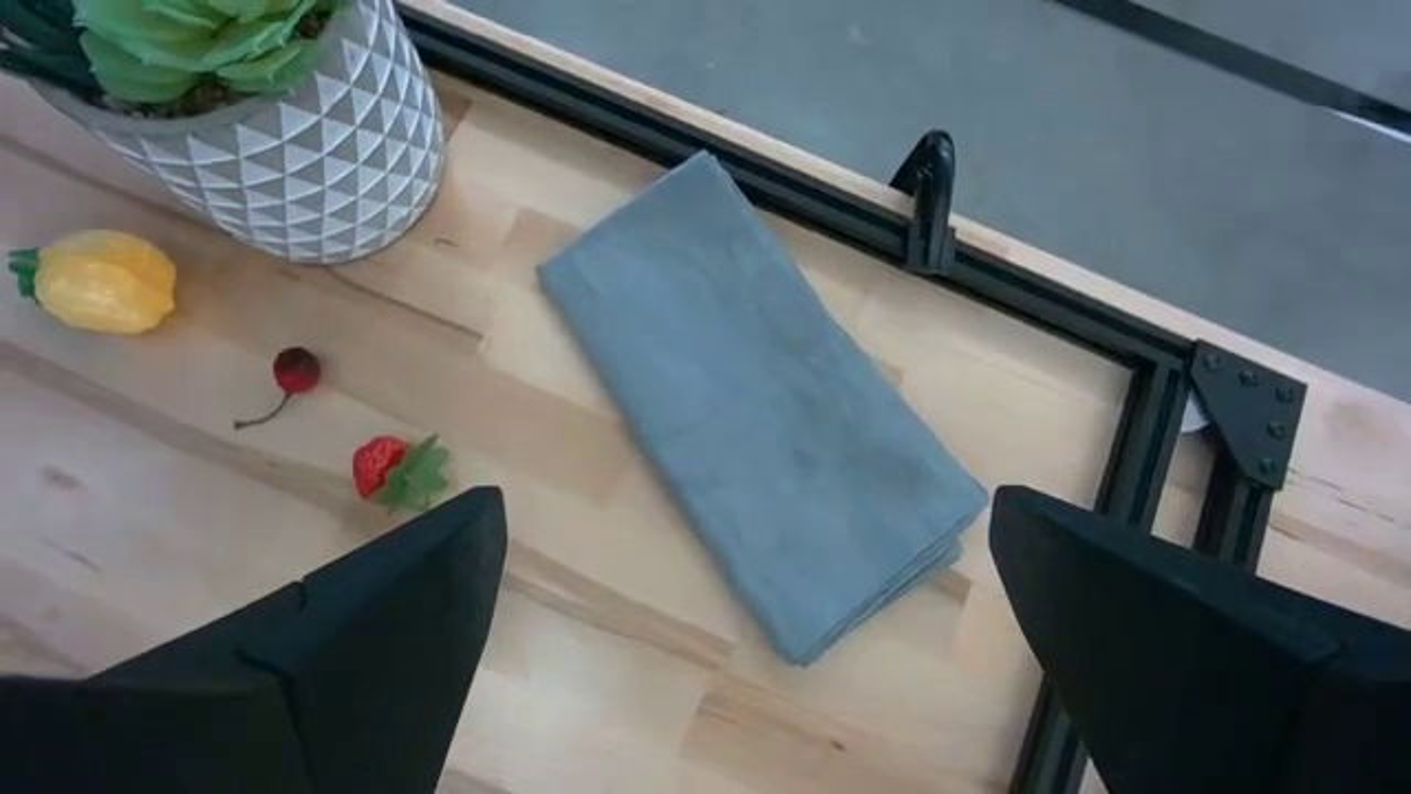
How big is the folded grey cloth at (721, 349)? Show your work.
Actual size ≈ 23.8 cm
Endpoints: (621, 208), (898, 596)
Size in the image = √((898 - 621)² + (596 - 208)²) = 477 px
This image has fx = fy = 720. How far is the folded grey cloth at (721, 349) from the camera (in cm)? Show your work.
Distance = focal length × actual size / size in the image = 720 × 23.8 / 477 = 35.9 cm
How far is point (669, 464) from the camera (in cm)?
35.7
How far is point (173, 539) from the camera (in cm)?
34.3
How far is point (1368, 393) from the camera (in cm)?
39.4
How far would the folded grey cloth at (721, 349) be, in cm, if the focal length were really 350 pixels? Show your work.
Distance = focal length × actual size / size in the image = 350 × 23.8 / 477 = 17.5 cm
